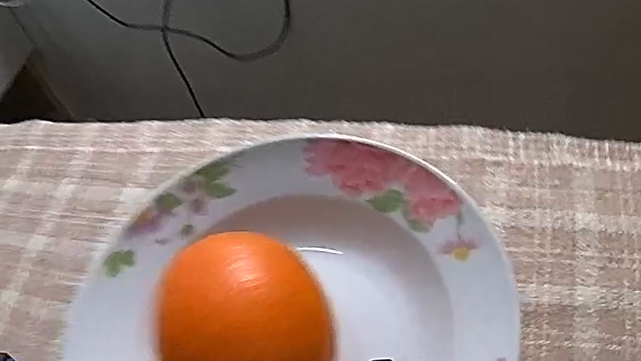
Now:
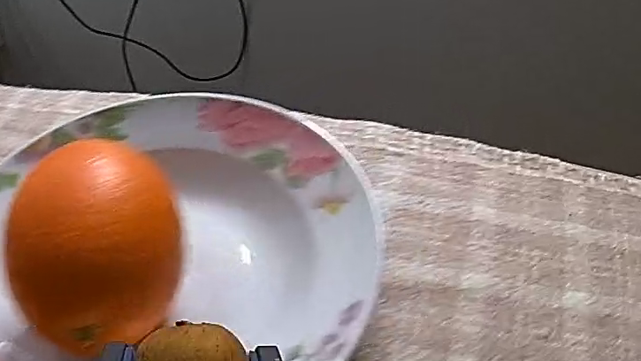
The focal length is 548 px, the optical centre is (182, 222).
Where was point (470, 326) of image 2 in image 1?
[588, 343]
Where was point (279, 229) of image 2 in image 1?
[410, 276]
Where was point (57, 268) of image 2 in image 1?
out of view
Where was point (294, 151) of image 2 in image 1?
[412, 193]
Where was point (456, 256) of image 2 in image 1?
[567, 271]
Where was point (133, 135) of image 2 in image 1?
[242, 188]
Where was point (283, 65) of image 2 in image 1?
[330, 31]
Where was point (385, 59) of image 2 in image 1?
[434, 14]
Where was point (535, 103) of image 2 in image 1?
[585, 40]
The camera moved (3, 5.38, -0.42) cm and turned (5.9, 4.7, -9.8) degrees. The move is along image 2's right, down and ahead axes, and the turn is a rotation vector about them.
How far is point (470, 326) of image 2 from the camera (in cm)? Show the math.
Match in image 1: (588, 343)
Lens distortion: too large to triangulate
Depth by eye ~ 18.0 cm
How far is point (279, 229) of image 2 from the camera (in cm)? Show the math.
Match in image 1: (410, 276)
Lens distortion: too large to triangulate
Depth by eye ~ 21.2 cm
